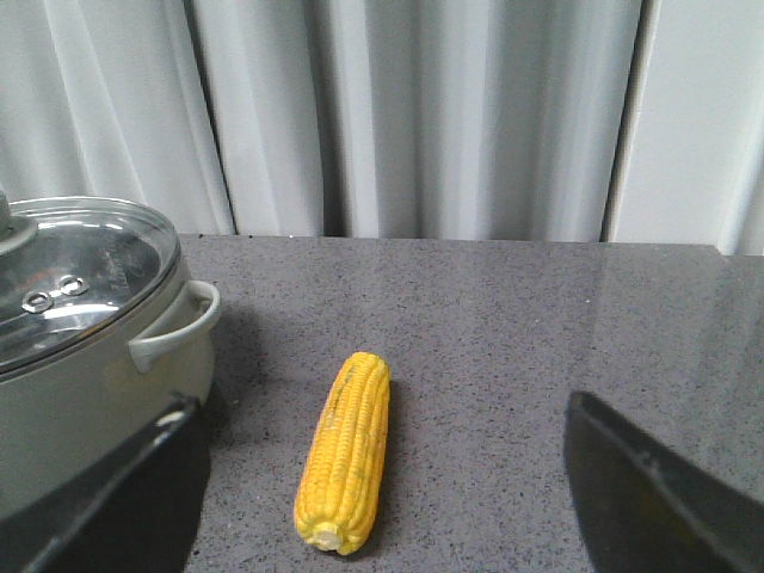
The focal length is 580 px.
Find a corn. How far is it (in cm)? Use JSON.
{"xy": [347, 448], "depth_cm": 37.3}
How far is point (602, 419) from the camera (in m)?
0.092
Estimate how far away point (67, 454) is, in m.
0.346
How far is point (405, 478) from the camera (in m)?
0.412
